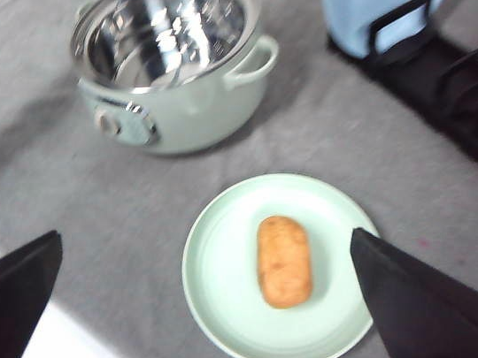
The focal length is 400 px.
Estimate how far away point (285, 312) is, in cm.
39.4
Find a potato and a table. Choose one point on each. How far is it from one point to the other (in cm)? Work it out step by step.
Potato: pixel (285, 262), depth: about 38.3 cm
Table: pixel (358, 139), depth: about 50.3 cm
Gap across the image: about 16.6 cm
Depth gap = 50.3 - 38.3 = 12.0 cm
Total distance = sqrt(gap across the image^2 + depth gap^2) = sqrt(16.6^2 + 12.0^2) = 20.5 cm
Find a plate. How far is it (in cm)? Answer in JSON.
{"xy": [217, 290], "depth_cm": 41.9}
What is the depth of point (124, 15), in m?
0.555
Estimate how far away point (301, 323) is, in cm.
38.6
